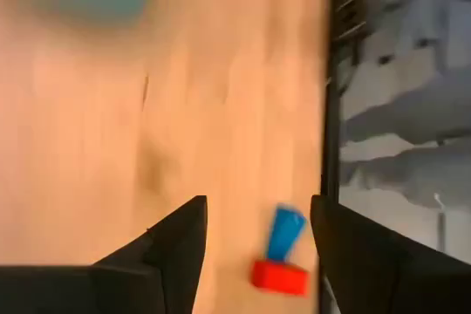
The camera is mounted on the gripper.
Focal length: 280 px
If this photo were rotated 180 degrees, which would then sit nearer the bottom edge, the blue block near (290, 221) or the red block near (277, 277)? the blue block
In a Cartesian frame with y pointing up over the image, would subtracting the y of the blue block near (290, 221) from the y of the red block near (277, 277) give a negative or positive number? negative
